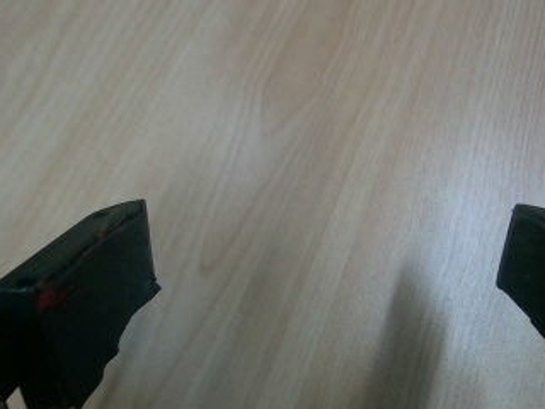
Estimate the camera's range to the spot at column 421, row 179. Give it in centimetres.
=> 13.7 centimetres
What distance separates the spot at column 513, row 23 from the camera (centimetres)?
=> 15.9 centimetres
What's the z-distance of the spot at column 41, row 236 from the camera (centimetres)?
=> 14.6 centimetres
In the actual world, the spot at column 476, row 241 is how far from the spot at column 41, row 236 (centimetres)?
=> 16.2 centimetres
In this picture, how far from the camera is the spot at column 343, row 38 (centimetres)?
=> 16.5 centimetres
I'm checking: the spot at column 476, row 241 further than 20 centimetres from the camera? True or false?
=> false
